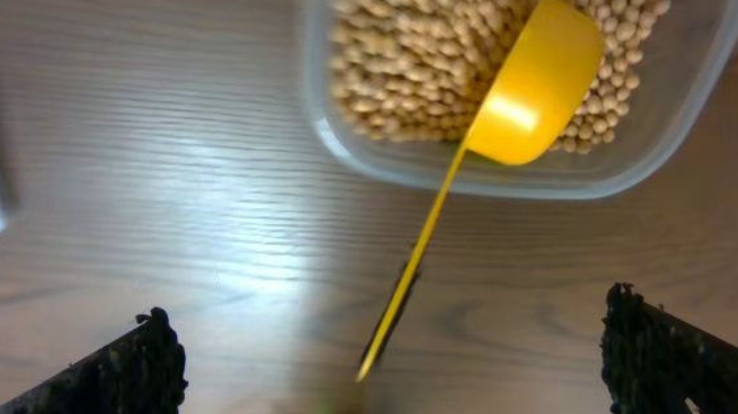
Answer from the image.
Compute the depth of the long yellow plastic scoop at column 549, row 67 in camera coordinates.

5.6 in.

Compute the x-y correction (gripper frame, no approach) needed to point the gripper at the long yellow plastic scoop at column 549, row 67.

Right by 2.2 in, up by 1.9 in.

